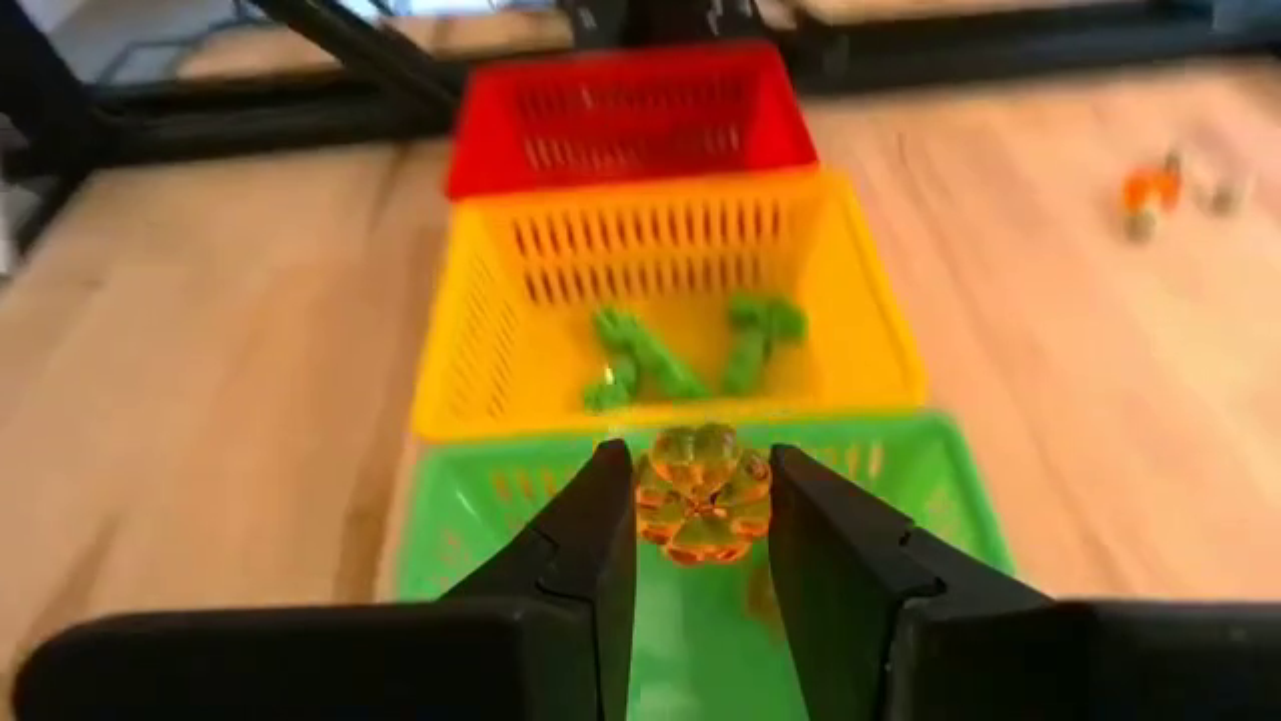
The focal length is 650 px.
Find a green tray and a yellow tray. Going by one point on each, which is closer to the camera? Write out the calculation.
Green tray: at (713, 671), depth ≈ 19.4 cm
Yellow tray: at (647, 249), depth ≈ 27.1 cm
Depths: 19.4 < 27.1
Answer: green tray
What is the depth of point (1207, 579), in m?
0.204
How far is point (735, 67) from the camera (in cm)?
32.7
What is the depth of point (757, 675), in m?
0.193
